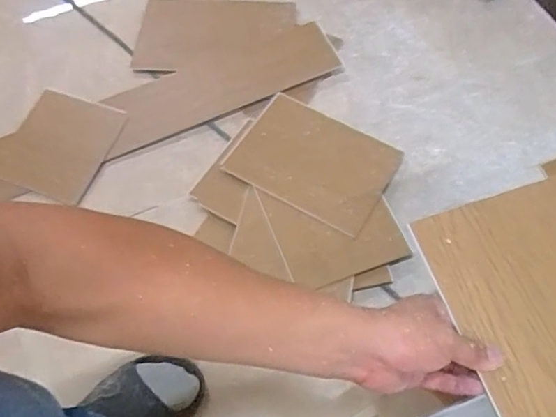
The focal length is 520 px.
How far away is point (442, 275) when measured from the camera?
47.6 centimetres

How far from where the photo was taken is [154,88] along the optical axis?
37.66 inches

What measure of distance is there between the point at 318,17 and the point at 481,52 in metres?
0.323

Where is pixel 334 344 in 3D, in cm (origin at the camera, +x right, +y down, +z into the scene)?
(4.3, 10.2, 39.2)

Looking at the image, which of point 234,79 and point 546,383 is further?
point 234,79

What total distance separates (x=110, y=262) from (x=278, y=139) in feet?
1.837

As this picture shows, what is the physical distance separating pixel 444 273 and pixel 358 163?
38.7 cm

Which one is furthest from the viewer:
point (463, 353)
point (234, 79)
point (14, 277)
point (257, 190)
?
point (234, 79)

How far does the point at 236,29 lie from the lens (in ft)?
3.363

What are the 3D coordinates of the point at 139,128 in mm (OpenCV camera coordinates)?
(-239, -139, 920)

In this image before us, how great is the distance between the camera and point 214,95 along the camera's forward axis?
94.5 cm

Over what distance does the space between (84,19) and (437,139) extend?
750 mm

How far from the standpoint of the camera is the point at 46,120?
0.952m

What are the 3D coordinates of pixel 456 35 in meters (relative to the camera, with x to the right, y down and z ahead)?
(0.345, -0.335, 0.993)

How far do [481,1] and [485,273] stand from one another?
0.775 m

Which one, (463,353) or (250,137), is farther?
(250,137)

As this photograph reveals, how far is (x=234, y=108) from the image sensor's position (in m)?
0.939

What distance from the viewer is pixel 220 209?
0.819 metres

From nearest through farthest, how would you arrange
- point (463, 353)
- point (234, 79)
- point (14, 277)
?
point (14, 277)
point (463, 353)
point (234, 79)

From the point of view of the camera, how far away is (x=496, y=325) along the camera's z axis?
1.464ft

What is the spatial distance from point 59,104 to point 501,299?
0.821m

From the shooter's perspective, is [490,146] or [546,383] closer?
[546,383]

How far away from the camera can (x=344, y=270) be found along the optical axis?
2.514 ft
